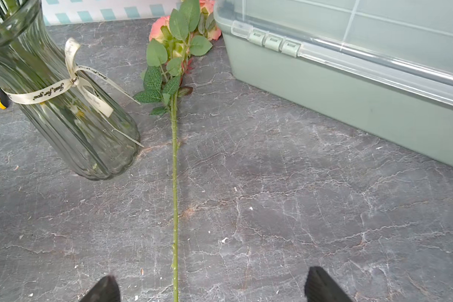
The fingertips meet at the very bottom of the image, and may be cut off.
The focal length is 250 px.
How far apart are the fingertips and the ribbon at <55, 90>? A rough figure will do. Don't use digits.
twenty-three centimetres

What lateral offset separates the vase at <15, 54> from the gripper's fingertips? A rough figure will do. Don't use digits.
sixteen centimetres to the left

How would you describe where the plastic box at <423, 48> is, relative to the fingers, on all three gripper axes? A rough figure will do. Don't use digits.
eighteen centimetres to the right, seven centimetres up, seventeen centimetres forward

tcp to the vase at <15, 54> along the approach axis, how far
A rough figure will do. Don't use digits.
fifteen centimetres

How far left/right must the TCP travel to sit in line with the long green stem at <174, 97>? A rough figure will do. Don't use digits.
five centimetres to the left

Looking through the gripper camera, what's the vertical distance between the gripper's aim line and the vase at <15, 54>? A rough figure will do. Don't use digits.
six centimetres up

